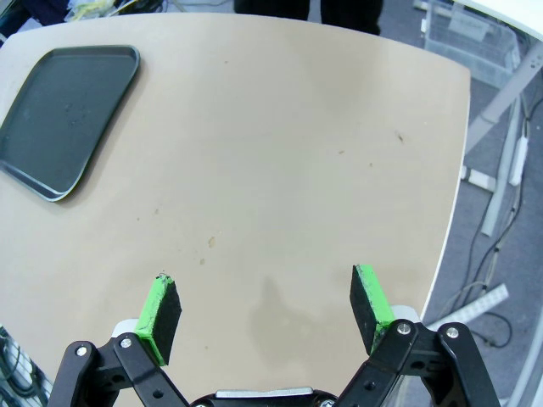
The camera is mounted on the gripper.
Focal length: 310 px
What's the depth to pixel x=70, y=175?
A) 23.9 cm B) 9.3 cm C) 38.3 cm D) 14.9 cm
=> C
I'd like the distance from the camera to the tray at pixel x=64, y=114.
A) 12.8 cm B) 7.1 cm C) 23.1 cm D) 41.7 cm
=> D
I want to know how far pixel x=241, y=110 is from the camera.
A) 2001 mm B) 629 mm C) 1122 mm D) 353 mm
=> D
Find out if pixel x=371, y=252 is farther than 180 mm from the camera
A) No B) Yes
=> B
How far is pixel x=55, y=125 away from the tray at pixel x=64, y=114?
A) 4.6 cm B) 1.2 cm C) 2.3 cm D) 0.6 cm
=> C
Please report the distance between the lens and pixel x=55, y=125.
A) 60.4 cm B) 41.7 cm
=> B
